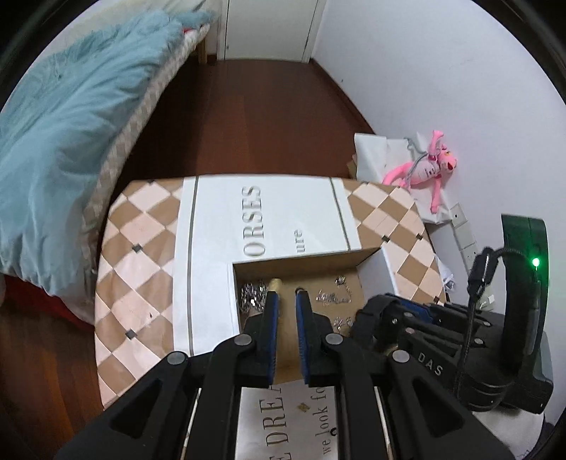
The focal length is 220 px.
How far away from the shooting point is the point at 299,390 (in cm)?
21.9

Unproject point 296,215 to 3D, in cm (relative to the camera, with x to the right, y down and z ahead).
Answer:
(1.8, -3.8, 32.2)

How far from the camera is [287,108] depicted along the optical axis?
118.8 cm

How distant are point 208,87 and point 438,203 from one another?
5.166 ft

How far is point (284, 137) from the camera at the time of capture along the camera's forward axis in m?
1.056

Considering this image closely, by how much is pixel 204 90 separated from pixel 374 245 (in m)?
1.527

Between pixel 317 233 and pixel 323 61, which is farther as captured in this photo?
pixel 323 61

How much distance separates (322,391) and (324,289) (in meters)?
0.137

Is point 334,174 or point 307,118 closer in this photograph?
point 334,174

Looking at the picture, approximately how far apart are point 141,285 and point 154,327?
5.9cm

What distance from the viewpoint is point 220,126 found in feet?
3.354

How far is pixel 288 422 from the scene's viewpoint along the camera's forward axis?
198mm

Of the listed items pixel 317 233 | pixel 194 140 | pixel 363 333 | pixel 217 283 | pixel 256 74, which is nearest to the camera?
pixel 363 333

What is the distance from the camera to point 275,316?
9.4cm

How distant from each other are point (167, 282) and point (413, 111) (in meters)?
1.136

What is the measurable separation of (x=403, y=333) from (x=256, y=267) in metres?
0.156

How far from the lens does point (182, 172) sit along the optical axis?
33.71 inches

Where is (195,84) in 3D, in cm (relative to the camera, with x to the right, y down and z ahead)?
(-65.8, -116.0, 120.6)

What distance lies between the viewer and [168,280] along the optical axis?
0.820 feet

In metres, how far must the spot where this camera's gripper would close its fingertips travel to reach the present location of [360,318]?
0.082

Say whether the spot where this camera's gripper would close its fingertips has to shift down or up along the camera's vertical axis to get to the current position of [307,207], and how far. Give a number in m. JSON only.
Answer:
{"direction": "up", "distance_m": 0.087}

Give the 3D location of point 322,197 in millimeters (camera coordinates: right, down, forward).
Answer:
(63, -70, 345)

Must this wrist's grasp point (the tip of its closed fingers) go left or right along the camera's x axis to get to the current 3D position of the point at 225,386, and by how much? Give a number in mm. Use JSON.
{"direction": "left", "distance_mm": 17}

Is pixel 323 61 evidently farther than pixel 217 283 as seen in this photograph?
Yes

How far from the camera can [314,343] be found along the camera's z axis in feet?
0.248

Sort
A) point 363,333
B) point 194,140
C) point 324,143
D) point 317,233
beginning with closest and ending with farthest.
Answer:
point 363,333, point 317,233, point 194,140, point 324,143

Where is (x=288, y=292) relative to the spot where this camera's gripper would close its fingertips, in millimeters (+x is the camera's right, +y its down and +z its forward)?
(6, 29, 135)
